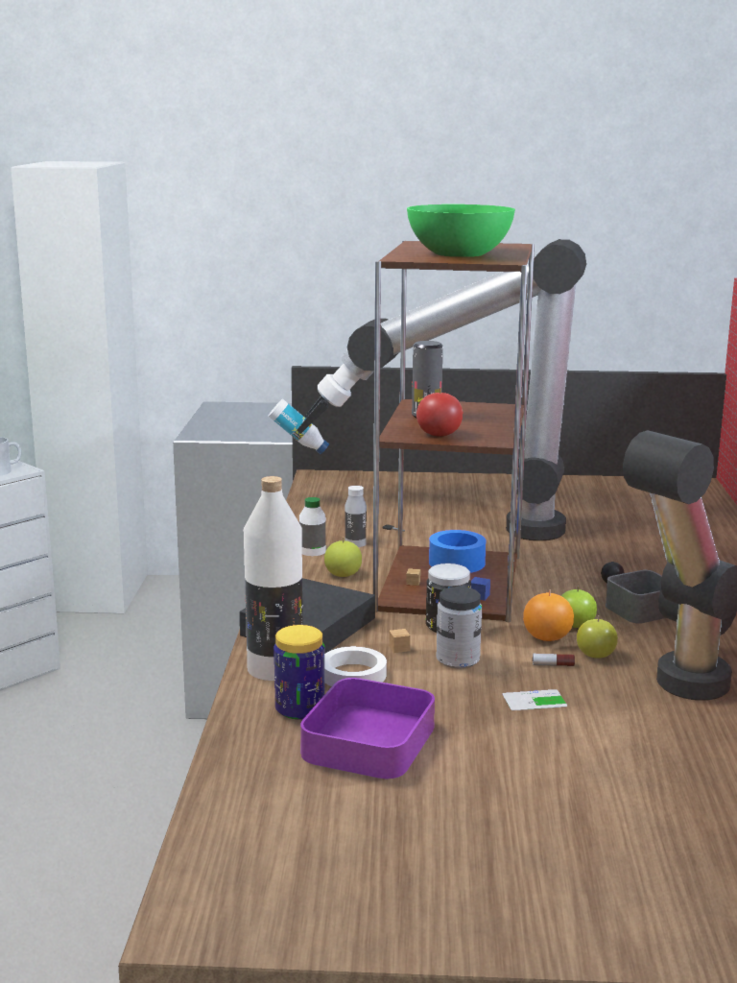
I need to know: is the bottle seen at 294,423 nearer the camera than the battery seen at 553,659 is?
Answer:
nope
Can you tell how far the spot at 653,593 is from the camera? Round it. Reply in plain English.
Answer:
Around 2.0 m.
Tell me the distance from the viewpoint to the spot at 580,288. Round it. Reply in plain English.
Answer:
About 4.2 m.
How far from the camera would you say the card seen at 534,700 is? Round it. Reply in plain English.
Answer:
Around 1.8 m.
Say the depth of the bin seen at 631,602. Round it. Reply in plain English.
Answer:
I'd say 2.0 m.
